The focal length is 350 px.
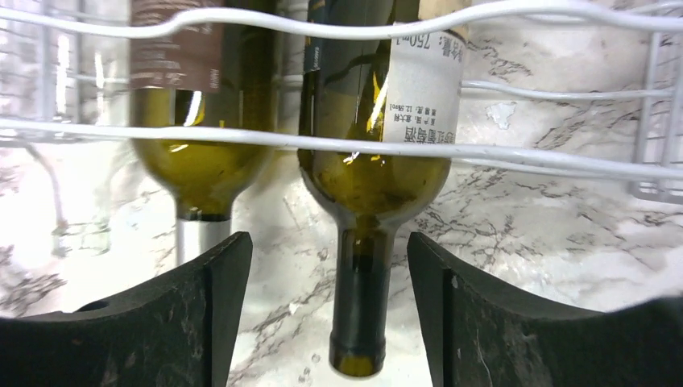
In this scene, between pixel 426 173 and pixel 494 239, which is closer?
pixel 426 173

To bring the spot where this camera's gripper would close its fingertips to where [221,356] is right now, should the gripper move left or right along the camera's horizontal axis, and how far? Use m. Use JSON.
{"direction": "left", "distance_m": 0.034}

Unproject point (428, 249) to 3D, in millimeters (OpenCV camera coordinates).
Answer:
(29, 18, 119)

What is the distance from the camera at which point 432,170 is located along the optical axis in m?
0.149

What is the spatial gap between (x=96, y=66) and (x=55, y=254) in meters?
0.149

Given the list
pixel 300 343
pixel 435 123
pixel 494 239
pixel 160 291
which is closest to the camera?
pixel 160 291

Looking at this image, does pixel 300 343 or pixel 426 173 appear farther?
pixel 300 343

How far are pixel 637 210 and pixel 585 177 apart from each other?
1.28 inches

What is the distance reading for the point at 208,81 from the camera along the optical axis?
154 millimetres

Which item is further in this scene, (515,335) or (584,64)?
(584,64)

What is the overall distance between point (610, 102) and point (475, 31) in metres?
0.083

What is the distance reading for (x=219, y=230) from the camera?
185mm

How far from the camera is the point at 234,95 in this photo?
0.161m

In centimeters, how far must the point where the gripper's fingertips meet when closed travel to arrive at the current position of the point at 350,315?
4.6

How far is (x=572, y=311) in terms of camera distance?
6.9 cm

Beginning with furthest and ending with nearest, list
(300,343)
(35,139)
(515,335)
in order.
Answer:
(35,139) > (300,343) > (515,335)

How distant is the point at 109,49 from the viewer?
9.64 inches

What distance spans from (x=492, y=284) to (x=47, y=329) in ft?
0.294

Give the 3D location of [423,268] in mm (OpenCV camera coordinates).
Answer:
(28, 25, 122)

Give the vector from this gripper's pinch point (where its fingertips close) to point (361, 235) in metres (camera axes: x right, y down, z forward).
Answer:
(0.013, -0.001, 0.010)

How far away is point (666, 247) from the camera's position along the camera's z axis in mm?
188

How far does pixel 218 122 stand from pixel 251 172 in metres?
0.031

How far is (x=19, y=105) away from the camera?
26.7cm

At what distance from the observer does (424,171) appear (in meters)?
0.146

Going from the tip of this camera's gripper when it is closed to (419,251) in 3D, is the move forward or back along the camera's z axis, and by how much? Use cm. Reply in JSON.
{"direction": "back", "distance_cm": 2.0}

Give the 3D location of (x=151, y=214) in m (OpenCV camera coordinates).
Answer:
(-0.139, 0.014, 0.251)

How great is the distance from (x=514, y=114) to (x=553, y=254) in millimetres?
84
